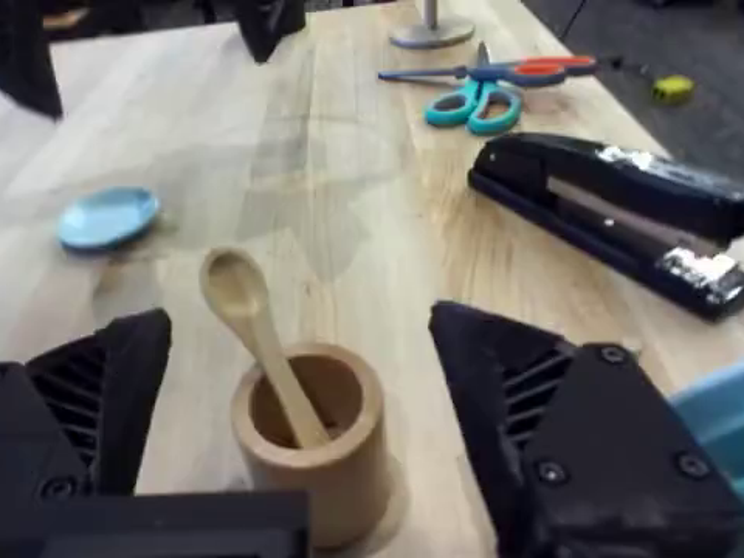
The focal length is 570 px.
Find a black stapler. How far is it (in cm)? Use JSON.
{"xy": [622, 197], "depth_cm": 31.1}
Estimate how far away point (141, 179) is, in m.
0.50
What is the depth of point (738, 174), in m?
1.86
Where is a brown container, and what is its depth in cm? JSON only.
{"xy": [332, 484], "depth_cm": 20.0}
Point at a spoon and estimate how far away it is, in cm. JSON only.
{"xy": [259, 344], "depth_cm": 22.0}
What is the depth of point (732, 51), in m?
2.60
